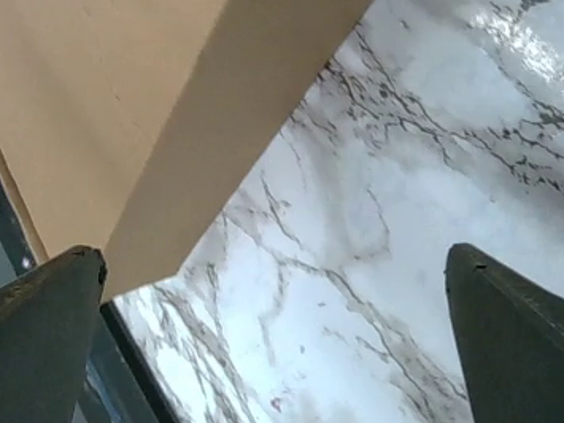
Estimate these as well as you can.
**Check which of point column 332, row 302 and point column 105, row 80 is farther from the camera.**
Point column 332, row 302

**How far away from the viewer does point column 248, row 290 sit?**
0.292 m

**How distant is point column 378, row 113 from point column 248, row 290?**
0.121 m

